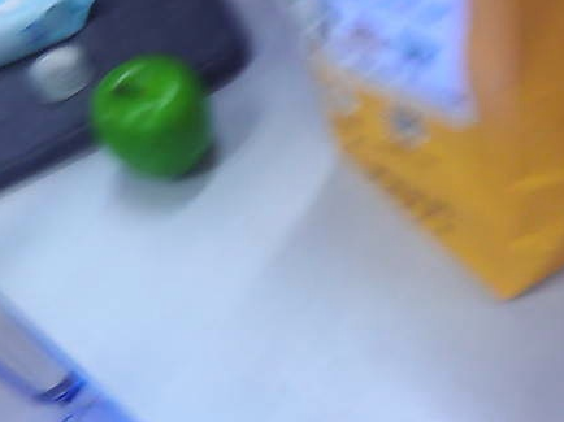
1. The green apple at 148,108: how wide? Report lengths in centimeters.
7.9
